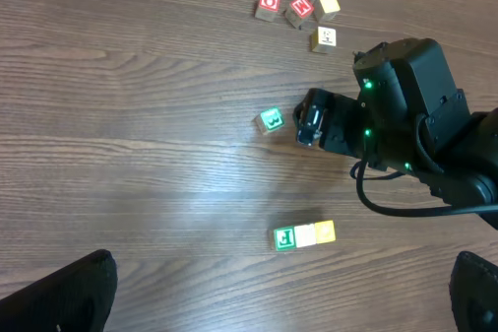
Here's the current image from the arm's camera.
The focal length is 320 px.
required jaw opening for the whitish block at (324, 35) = 3.9 cm
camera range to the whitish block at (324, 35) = 50.7 cm
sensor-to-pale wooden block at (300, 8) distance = 50.1 cm
